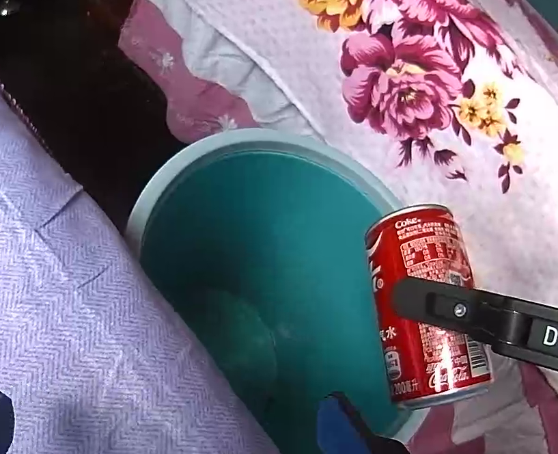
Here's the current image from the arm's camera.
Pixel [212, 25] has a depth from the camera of 46.6 centimetres.
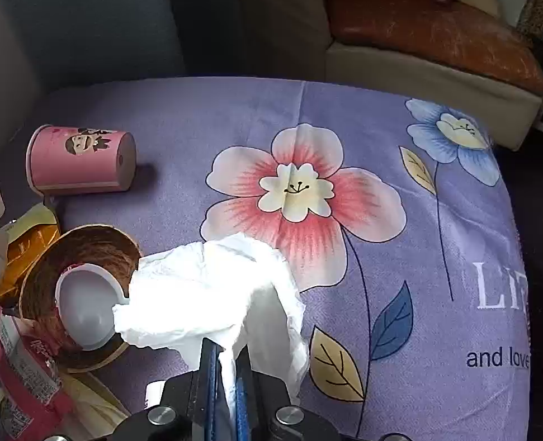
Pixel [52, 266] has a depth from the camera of 21.4 centimetres.
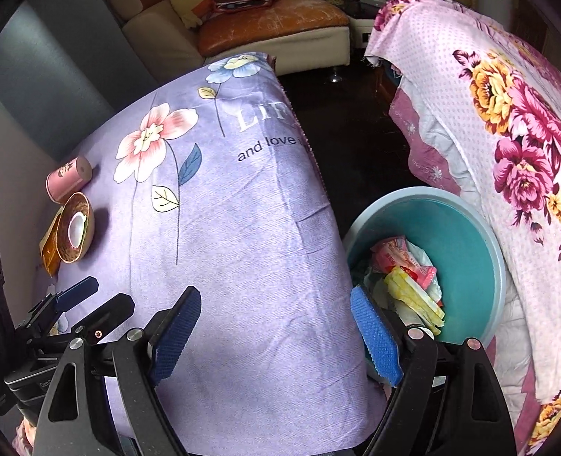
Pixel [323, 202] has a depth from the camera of 20.5 centimetres.
